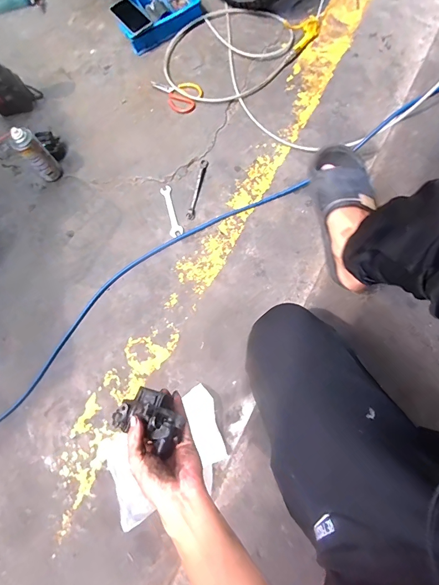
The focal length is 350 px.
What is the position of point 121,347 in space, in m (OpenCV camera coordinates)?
(-0.256, 0.142, 0.923)

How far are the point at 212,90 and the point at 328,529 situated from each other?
113.6 cm

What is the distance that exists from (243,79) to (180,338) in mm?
799

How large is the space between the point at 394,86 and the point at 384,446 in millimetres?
1018

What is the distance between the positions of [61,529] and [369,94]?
54.57 inches

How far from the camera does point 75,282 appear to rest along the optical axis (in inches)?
38.44

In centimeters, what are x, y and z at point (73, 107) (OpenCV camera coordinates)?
(-45.9, -58.3, 111.6)

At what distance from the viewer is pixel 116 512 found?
815mm

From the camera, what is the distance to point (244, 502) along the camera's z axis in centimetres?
67.2

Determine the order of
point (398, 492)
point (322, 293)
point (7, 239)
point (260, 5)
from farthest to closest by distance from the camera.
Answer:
point (260, 5) > point (7, 239) > point (322, 293) > point (398, 492)

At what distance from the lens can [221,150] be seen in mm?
1035

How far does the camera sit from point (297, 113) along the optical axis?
1028 mm

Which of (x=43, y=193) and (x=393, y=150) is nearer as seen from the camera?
(x=393, y=150)

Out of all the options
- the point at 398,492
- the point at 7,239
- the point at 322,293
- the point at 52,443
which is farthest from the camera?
the point at 7,239

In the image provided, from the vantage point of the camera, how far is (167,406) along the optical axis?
1.628ft

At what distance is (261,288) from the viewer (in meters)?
0.932

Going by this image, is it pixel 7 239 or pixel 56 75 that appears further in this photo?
pixel 56 75

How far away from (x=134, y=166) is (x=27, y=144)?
278 millimetres

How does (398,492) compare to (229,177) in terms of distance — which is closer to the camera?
(398,492)

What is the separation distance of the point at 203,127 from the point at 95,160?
0.339 m

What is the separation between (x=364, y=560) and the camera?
38.4 centimetres

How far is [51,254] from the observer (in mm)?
998

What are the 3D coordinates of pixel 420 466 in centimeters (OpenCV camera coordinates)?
(23.2, 20.1, 41.1)
